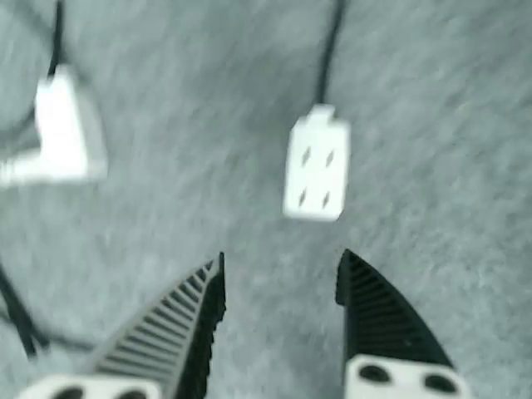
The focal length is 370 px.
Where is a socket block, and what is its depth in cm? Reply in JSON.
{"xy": [317, 166], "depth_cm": 19.0}
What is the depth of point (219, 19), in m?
0.206
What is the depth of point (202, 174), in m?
0.216
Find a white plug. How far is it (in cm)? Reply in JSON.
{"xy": [62, 136], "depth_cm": 19.2}
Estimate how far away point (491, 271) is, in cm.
20.7
